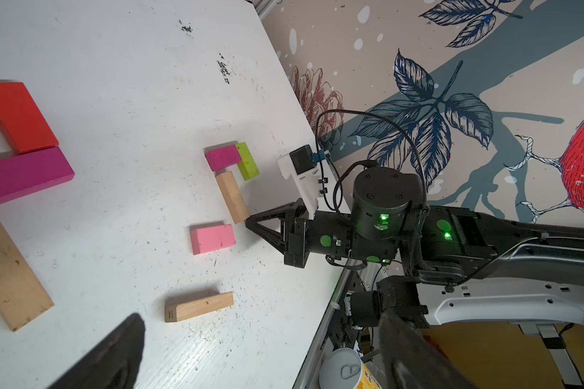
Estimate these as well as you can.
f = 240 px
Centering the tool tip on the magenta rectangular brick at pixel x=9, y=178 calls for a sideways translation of 200 millimeters to the left.
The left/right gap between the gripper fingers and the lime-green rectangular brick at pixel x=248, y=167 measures 19 millimeters to the left.
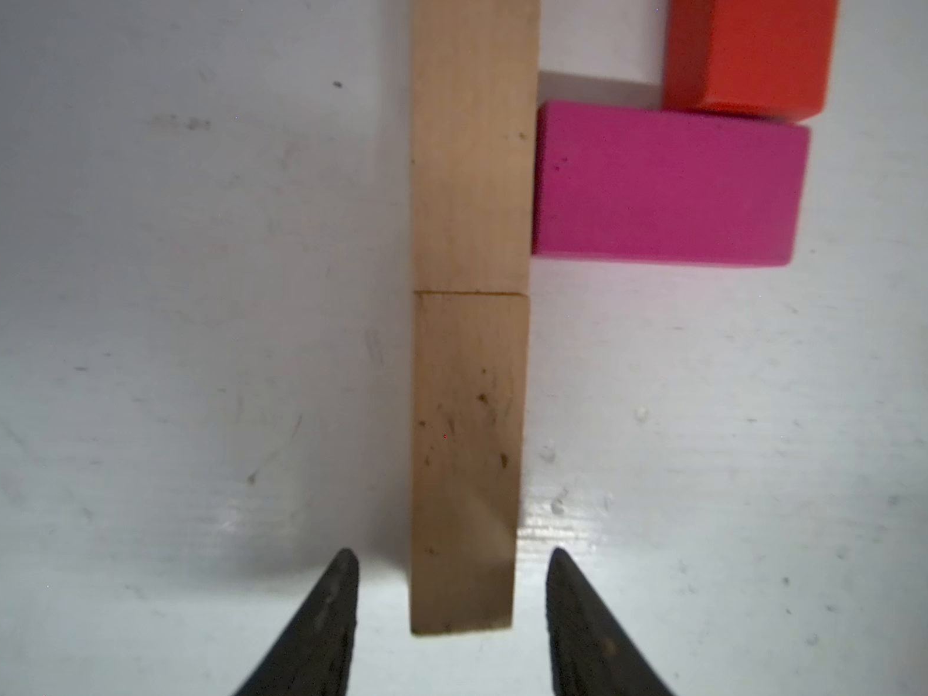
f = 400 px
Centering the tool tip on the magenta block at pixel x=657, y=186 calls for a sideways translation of 44 millimeters to the right.
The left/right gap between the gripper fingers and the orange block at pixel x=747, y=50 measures 61 millimeters to the right.
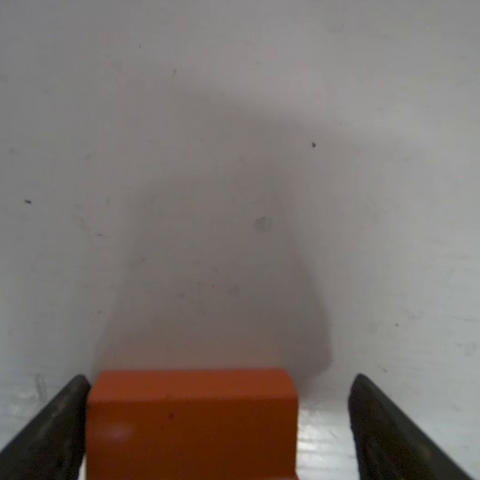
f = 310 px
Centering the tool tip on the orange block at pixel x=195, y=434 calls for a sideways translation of 6 millimeters to the left.
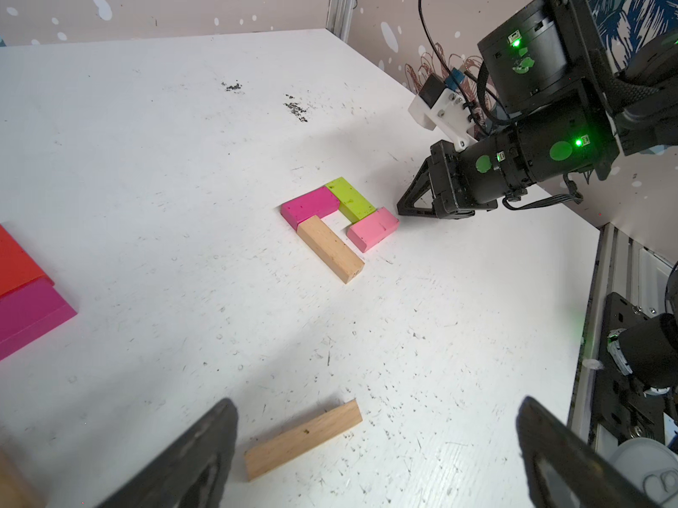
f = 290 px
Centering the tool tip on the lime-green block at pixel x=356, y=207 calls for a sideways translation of 22 millimeters to the left.
